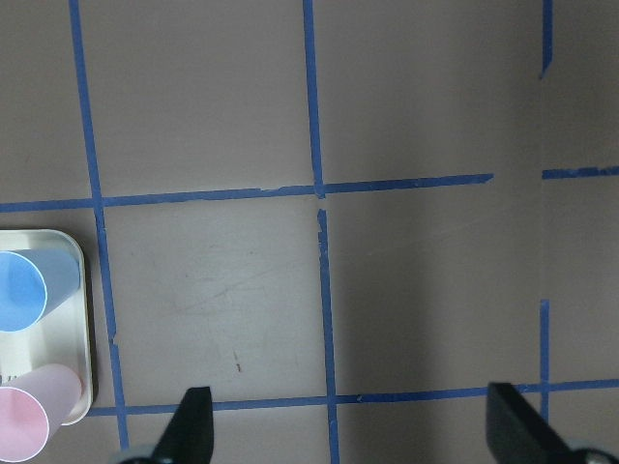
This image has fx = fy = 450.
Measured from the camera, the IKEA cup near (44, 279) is 40.7 cm away.
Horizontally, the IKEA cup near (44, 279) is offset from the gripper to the left.
